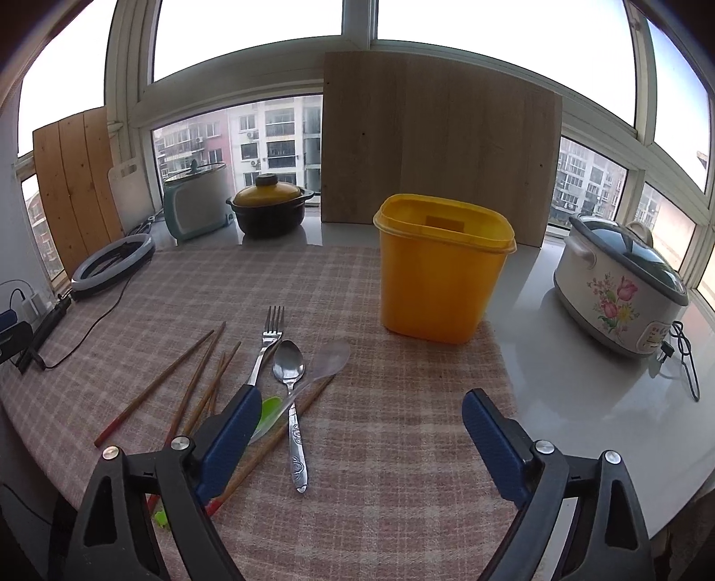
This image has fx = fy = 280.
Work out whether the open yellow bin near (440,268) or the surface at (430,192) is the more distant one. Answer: the surface at (430,192)
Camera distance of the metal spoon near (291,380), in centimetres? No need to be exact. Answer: 27 cm
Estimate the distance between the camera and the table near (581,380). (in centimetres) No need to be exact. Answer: 27 cm
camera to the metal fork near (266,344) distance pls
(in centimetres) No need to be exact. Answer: 31 cm
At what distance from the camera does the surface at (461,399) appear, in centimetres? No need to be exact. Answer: 26 cm
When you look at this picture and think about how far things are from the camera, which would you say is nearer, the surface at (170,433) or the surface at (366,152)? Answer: the surface at (170,433)
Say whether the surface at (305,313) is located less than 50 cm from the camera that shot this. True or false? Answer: true
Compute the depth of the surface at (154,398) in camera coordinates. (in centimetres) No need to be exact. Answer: 24 cm
